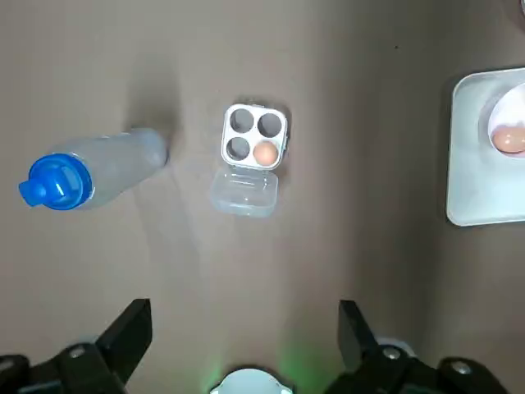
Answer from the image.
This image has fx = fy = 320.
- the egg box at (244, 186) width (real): 10.1 cm.
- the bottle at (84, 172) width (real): 8.7 cm.
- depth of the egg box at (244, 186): 52.8 cm.
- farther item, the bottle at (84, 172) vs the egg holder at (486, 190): The egg holder.
